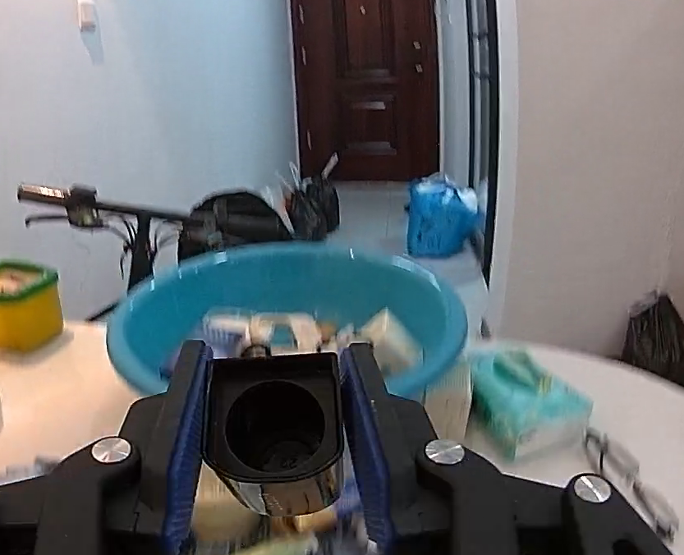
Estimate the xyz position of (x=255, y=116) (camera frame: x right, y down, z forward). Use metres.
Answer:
(-0.512, -0.972, 2.926)

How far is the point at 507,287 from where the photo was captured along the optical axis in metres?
1.653

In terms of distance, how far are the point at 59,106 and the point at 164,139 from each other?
2.140 feet

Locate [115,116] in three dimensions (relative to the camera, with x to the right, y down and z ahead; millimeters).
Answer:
(-717, -508, 1437)

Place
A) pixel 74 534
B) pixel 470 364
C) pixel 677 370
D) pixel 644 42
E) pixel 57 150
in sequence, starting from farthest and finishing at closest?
pixel 677 370, pixel 644 42, pixel 57 150, pixel 470 364, pixel 74 534

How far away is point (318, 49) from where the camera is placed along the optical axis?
3863 mm

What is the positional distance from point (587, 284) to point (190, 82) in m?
1.770

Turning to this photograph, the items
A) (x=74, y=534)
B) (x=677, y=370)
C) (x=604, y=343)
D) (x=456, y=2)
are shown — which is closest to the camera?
(x=74, y=534)

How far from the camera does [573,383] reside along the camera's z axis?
507 millimetres

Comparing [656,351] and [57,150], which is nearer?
[57,150]

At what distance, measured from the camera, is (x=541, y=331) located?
5.579ft

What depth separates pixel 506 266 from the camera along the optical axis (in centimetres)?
165.2

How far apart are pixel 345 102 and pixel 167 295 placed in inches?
148.98

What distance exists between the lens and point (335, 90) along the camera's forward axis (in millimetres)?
3994

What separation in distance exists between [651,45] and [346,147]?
10.144ft

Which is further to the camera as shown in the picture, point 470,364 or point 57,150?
point 57,150

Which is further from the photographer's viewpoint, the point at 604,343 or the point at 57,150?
the point at 604,343

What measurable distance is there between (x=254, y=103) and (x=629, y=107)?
2.166 m

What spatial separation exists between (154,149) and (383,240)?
1.692 meters

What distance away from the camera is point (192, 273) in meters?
0.578

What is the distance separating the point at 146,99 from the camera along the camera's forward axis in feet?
5.312

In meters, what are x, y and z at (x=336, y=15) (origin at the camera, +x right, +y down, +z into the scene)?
(0.004, -2.121, 3.730)

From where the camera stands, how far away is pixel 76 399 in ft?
1.588
